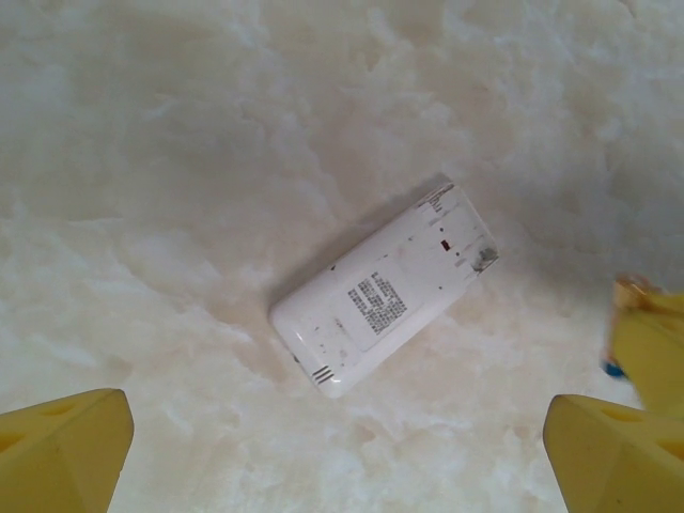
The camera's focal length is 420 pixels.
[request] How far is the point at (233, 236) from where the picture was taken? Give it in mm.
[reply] 208 millimetres
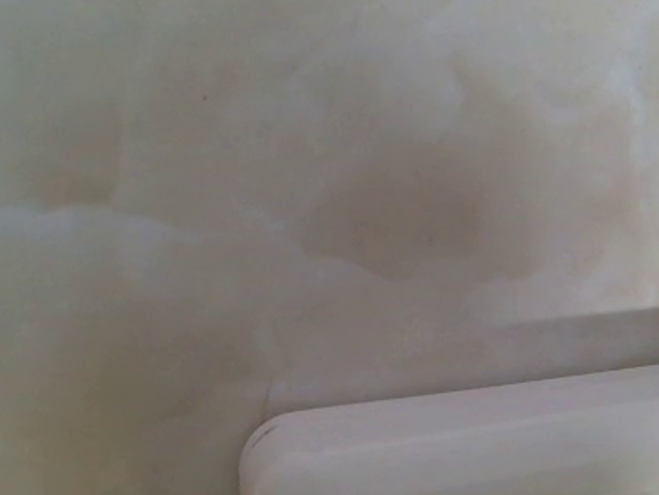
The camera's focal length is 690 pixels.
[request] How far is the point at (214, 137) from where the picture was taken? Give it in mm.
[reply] 88 millimetres
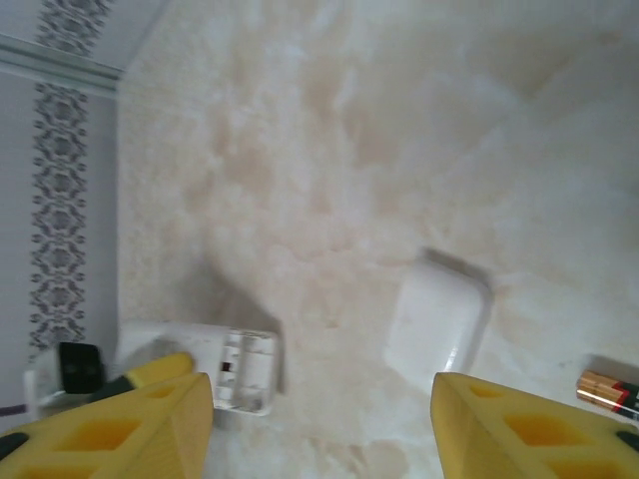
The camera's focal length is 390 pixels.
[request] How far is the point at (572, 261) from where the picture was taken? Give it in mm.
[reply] 136 millimetres
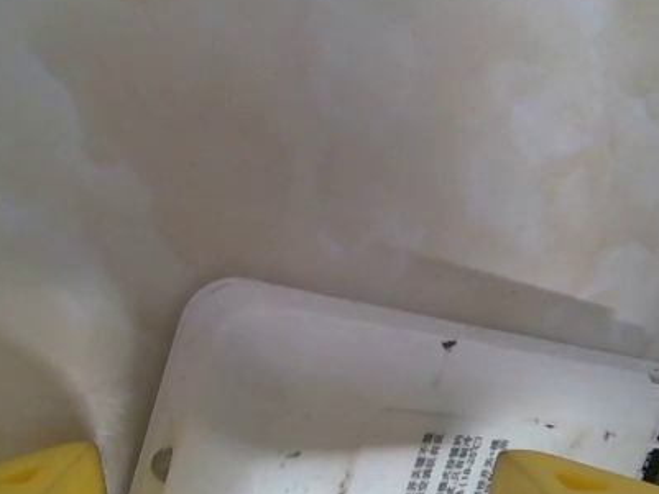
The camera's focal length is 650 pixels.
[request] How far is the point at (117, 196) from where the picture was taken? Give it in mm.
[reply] 89 millimetres
